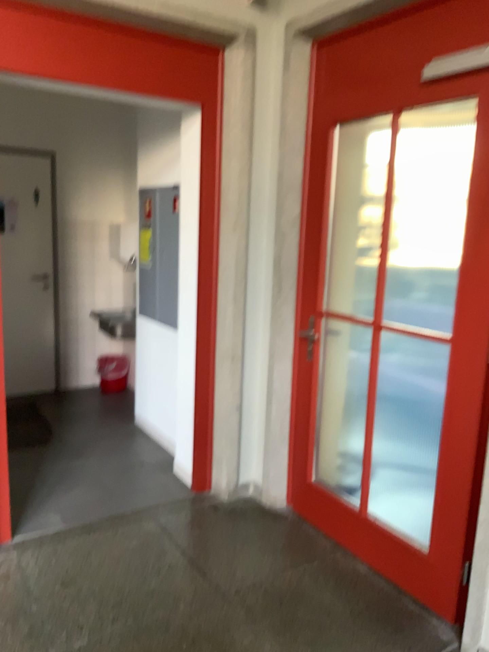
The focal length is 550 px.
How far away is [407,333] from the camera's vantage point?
2.22 meters

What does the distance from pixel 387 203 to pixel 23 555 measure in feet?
7.25

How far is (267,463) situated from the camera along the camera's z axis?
306 centimetres

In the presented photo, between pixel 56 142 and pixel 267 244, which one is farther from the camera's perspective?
pixel 56 142

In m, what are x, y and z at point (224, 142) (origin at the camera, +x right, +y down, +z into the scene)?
(-0.11, -0.91, 2.76)

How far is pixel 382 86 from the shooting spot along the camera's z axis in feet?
7.48

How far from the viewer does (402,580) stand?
2312 millimetres

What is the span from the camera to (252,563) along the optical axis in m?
2.46

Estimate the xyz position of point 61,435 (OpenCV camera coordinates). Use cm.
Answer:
(-128, 78, 382)

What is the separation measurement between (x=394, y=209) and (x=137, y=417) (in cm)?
261

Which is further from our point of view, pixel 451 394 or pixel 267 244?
pixel 267 244

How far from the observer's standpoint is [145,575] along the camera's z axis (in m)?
2.34

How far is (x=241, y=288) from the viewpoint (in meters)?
2.94

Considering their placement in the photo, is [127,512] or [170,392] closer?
[127,512]

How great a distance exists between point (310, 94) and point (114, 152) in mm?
2696

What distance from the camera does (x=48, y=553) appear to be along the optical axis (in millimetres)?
2480

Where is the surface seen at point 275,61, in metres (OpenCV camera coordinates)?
(0.15, -1.33, 2.77)

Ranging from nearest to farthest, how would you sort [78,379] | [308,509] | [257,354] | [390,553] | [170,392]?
[390,553], [308,509], [257,354], [170,392], [78,379]

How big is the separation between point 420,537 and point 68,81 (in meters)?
2.45

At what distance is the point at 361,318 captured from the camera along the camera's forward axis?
2752 mm

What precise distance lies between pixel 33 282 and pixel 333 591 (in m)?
3.49

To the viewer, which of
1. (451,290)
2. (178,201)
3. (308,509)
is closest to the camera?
(451,290)

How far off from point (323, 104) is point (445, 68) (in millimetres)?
719
